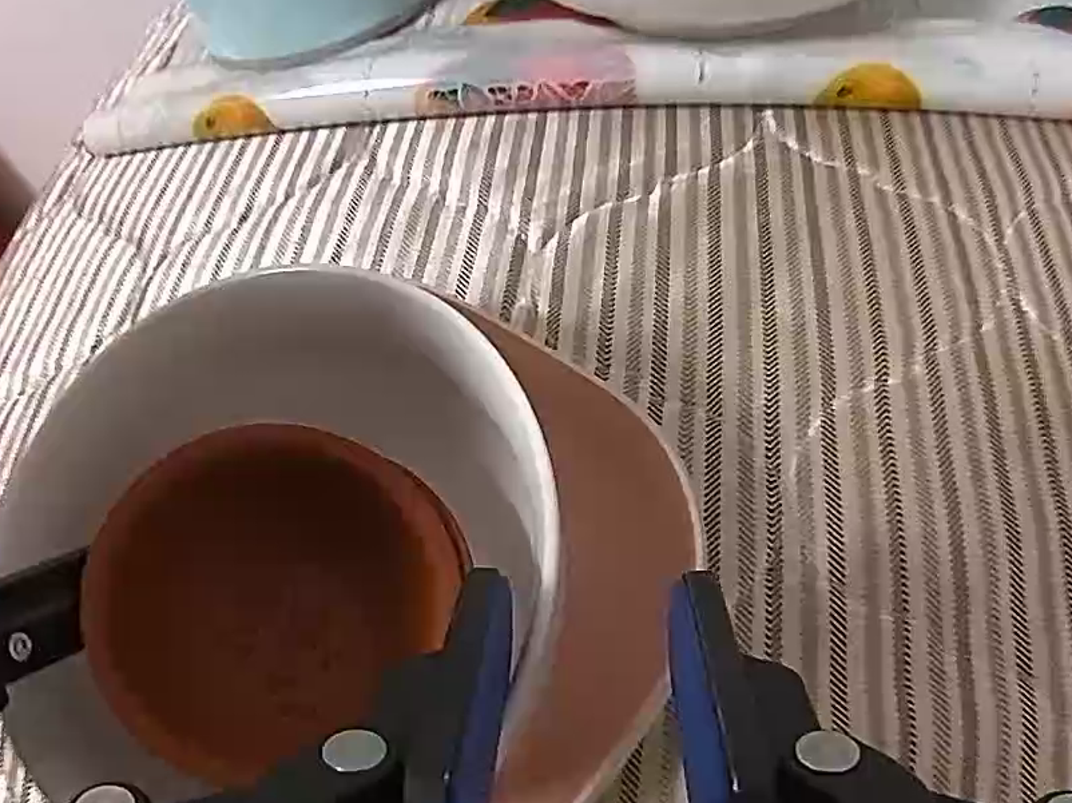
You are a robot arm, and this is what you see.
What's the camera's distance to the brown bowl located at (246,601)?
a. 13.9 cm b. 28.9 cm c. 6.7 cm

a

